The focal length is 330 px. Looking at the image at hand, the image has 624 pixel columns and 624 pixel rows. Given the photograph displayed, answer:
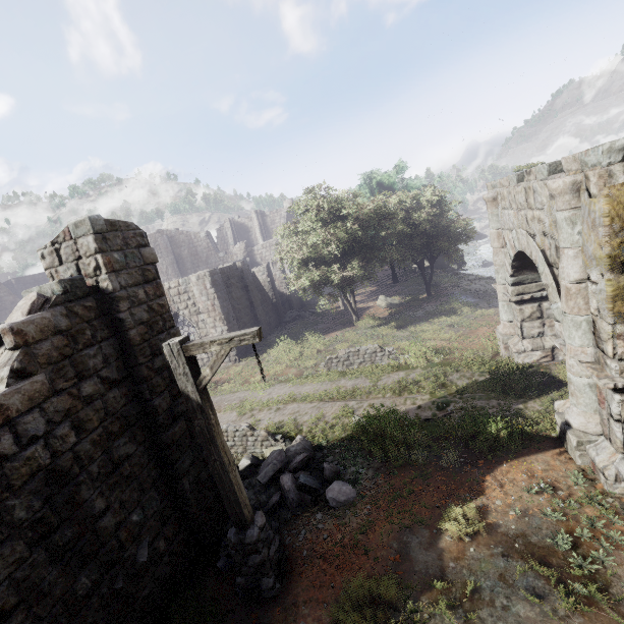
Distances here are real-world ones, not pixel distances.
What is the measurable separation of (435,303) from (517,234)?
14296mm

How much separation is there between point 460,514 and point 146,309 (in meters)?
7.29

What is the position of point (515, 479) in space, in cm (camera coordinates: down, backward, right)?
(341, -662, 414)

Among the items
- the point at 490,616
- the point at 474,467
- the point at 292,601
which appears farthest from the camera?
the point at 474,467

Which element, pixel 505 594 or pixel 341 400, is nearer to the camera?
pixel 505 594

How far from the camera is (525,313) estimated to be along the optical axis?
10743 mm

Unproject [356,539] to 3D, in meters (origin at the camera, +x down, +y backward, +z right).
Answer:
(4.39, -6.28, 0.87)

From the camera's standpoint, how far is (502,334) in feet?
39.0

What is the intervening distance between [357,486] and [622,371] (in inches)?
221

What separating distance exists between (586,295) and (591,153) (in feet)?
7.88

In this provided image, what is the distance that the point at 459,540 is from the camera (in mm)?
5702

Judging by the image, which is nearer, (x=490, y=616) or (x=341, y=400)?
(x=490, y=616)

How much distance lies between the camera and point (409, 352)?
13361 millimetres

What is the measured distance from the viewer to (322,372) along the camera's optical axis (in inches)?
587

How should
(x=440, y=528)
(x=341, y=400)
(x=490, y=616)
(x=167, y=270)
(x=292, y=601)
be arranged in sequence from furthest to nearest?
(x=167, y=270), (x=341, y=400), (x=440, y=528), (x=292, y=601), (x=490, y=616)

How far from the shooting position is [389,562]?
5.67 metres

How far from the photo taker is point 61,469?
184 inches

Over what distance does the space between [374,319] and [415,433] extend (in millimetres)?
13524

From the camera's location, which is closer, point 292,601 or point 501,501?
point 292,601

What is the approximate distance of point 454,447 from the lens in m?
8.02

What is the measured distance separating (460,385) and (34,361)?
35.5 ft

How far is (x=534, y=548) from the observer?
206 inches

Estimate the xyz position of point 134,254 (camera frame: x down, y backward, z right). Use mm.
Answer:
(-1135, -6494, -3535)
